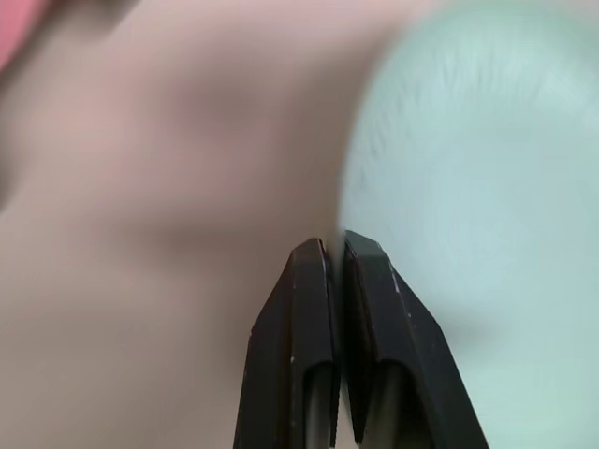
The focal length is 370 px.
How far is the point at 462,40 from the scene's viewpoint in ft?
0.420

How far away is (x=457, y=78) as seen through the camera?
0.441 feet

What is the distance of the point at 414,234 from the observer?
0.120 metres

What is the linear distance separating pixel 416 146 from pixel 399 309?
7.9 cm

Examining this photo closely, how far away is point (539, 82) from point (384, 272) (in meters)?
0.134

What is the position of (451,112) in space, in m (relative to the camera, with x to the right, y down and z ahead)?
(0.058, -0.042, 0.137)

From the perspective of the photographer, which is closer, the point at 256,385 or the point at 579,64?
the point at 256,385

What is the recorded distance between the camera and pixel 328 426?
62mm

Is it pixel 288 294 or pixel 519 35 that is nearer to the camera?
pixel 288 294

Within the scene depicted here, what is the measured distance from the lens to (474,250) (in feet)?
0.414

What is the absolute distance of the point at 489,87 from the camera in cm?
14.2

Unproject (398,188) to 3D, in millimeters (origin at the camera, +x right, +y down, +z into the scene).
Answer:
(34, -12, 123)

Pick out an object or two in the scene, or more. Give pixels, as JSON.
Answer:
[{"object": "green plate", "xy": [477, 187]}]

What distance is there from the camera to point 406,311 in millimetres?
67

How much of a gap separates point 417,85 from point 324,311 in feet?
0.315

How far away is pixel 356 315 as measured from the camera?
0.227ft

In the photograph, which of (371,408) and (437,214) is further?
(437,214)

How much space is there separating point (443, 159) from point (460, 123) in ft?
0.059
